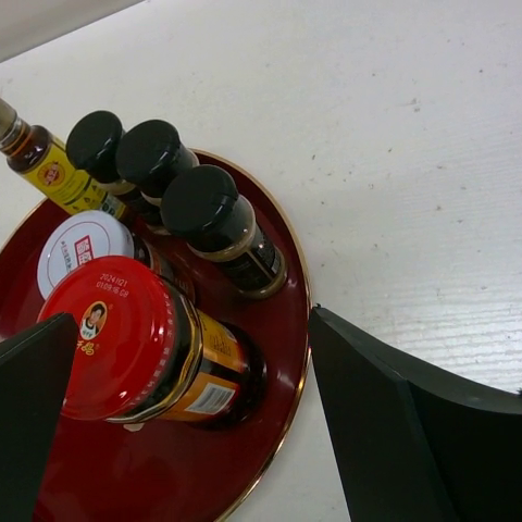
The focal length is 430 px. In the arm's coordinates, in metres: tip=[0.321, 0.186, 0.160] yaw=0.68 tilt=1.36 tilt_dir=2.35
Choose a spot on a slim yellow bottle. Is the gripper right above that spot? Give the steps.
Slim yellow bottle: pixel (35, 152)
Where the gripper would land: (292, 384)
Offset right in the image ~ -0.127 m
Offset up in the image ~ 0.144 m
Image right, in the arm's axes = (cos(yaw), sin(yaw)) = (cos(0.68), sin(0.68)) = (0.778, 0.629)
Image up, in the arm's axes = (-sin(yaw), cos(yaw)) = (-0.629, 0.778)
Move = offset right * image right + offset up * image up = -0.127 * (0.778, 0.629) + 0.144 * (-0.629, 0.778) = (-0.189, 0.032) m
Goal = tip + move = (0.321, 0.186) + (-0.189, 0.032) = (0.132, 0.218) m
Length of the move = sqrt((-0.189)**2 + 0.032**2) = 0.192 m
Lined up (within 0.02 m)? 0.192 >= 0.02, so no
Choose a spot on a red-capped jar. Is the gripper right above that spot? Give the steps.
Red-capped jar: pixel (153, 358)
Where the gripper would land: (292, 384)
Offset right in the image ~ -0.017 m
Offset up in the image ~ -0.010 m (measured parallel to the ground, though from here the point appears above the landing spot)
Image right, in the arm's axes = (cos(yaw), sin(yaw)) = (cos(0.68), sin(0.68)) = (0.778, 0.629)
Image up, in the arm's axes = (-sin(yaw), cos(yaw)) = (-0.629, 0.778)
Move = offset right * image right + offset up * image up = -0.017 * (0.778, 0.629) + (-0.010) * (-0.629, 0.778) = (-0.007, -0.018) m
Goal = tip + move = (0.321, 0.186) + (-0.007, -0.018) = (0.314, 0.168) m
Length of the move = sqrt((-0.007)**2 + (-0.018)**2) = 0.019 m
Lined up (within 0.02 m)? 0.019 < 0.02, so yes
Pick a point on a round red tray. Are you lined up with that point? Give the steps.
Round red tray: pixel (171, 470)
Where the gripper would land: (292, 384)
Offset right in the image ~ -0.087 m
Offset up in the image ~ -0.044 m
Image right, in the arm's axes = (cos(yaw), sin(yaw)) = (cos(0.68), sin(0.68)) = (0.778, 0.629)
Image up, in the arm's axes = (-sin(yaw), cos(yaw)) = (-0.629, 0.778)
Move = offset right * image right + offset up * image up = -0.087 * (0.778, 0.629) + (-0.044) * (-0.629, 0.778) = (-0.040, -0.089) m
Goal = tip + move = (0.321, 0.186) + (-0.040, -0.089) = (0.281, 0.097) m
Length of the move = sqrt((-0.040)**2 + (-0.089)**2) = 0.098 m
Lined up (within 0.02 m)? 0.098 >= 0.02, so no
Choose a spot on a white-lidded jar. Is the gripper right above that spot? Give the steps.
White-lidded jar: pixel (90, 234)
Where the gripper would land: (292, 384)
Offset right in the image ~ -0.083 m
Offset up in the image ~ 0.076 m
Image right, in the arm's axes = (cos(yaw), sin(yaw)) = (cos(0.68), sin(0.68)) = (0.778, 0.629)
Image up, in the arm's axes = (-sin(yaw), cos(yaw)) = (-0.629, 0.778)
Move = offset right * image right + offset up * image up = -0.083 * (0.778, 0.629) + 0.076 * (-0.629, 0.778) = (-0.112, 0.007) m
Goal = tip + move = (0.321, 0.186) + (-0.112, 0.007) = (0.209, 0.193) m
Length of the move = sqrt((-0.112)**2 + 0.007**2) = 0.112 m
Lined up (within 0.02 m)? 0.112 >= 0.02, so no
